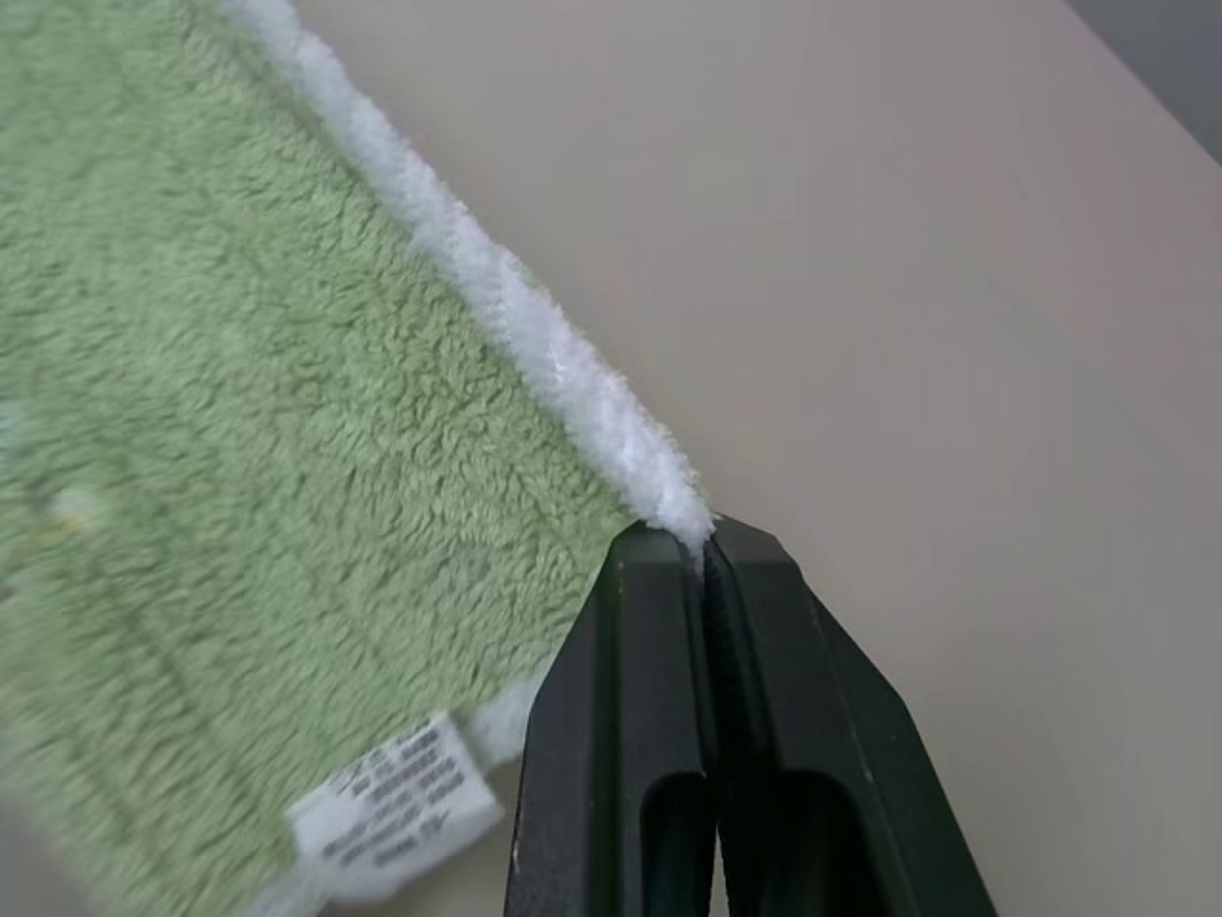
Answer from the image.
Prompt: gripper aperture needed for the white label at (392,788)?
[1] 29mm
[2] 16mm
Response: 2

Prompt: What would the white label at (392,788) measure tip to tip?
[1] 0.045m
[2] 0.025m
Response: 2

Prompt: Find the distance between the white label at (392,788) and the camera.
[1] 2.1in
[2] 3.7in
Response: 2

